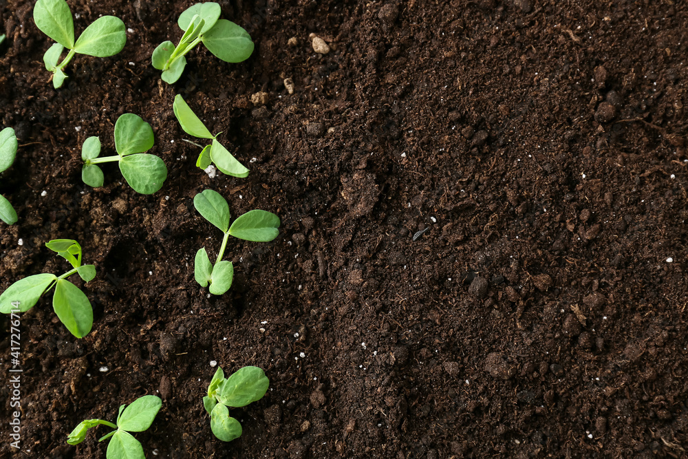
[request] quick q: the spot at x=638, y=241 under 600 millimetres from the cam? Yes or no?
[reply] Yes.
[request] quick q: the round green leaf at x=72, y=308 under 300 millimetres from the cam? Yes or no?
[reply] Yes.
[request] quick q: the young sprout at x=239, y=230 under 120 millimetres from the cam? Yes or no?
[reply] No.
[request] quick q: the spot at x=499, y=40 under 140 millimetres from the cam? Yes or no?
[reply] No.
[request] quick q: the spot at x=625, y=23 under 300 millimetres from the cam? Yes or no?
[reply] Yes.
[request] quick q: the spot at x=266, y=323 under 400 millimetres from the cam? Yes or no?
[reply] Yes.
